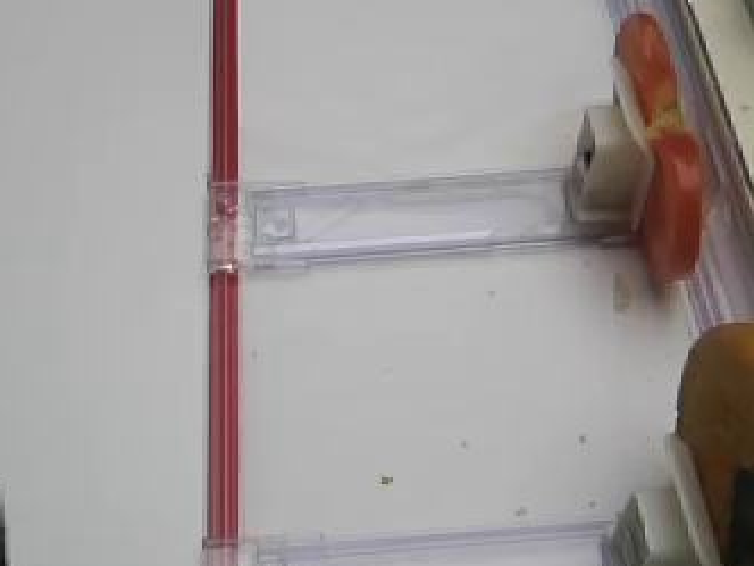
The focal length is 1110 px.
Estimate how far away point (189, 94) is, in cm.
44.3
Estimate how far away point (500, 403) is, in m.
0.36
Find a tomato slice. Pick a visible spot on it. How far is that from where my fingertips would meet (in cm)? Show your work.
Where the fingertips would meet: at (368, 550), depth ≈ 12.1 cm
Tomato slice: at (671, 221), depth ≈ 34.3 cm
Ahead = object depth - fingertip depth = 34.3 - 12.1 = 22.2 cm
Right of the fingertips ≈ 9.5 cm
Down from the fingertips ≈ -5.0 cm
Total distance = sqrt(ahead^2 + right^2 + down^2) = sqrt(22.2^2 + 9.5^2 + (-5.0)^2) = 24.7 cm
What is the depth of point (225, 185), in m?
0.42
